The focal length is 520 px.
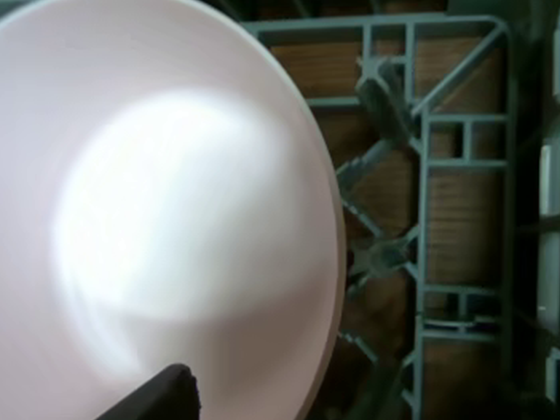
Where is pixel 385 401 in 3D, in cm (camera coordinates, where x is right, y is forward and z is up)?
(3.8, 18.2, -6.9)

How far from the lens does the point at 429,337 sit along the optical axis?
21.3cm

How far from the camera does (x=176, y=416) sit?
0.087 m

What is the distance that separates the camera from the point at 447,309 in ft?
0.701

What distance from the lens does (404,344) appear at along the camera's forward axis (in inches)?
8.68

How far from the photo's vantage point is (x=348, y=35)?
9.12 inches

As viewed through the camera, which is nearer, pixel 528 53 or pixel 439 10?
pixel 528 53

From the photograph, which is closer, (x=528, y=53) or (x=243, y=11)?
(x=528, y=53)

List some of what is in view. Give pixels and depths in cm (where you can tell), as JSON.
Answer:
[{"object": "white round dish", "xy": [72, 160]}, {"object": "grey dish crate", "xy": [469, 160], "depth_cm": 20.6}]

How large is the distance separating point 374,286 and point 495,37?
118mm

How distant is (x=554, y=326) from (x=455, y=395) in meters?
0.093

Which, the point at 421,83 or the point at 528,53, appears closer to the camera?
the point at 528,53

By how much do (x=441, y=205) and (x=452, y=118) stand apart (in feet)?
0.120

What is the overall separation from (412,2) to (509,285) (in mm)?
126

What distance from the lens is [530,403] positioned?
74 millimetres

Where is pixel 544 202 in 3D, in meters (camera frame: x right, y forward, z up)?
(0.078, 0.145, 0.002)

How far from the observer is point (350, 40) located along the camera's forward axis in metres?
0.234

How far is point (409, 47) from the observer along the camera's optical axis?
8.50 inches
